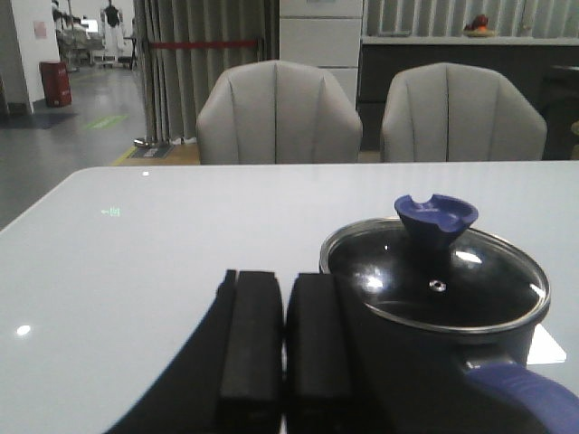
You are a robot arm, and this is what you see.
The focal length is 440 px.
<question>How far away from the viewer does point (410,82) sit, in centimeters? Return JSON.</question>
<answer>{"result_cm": 136}</answer>
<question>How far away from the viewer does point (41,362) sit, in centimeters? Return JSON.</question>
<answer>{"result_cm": 38}</answer>
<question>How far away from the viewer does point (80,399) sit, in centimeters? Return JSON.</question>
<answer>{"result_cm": 34}</answer>
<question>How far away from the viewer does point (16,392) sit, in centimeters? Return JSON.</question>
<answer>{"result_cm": 35}</answer>
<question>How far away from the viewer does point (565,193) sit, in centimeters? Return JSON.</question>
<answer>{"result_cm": 77}</answer>
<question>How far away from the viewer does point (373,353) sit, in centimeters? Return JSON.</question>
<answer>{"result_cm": 8}</answer>
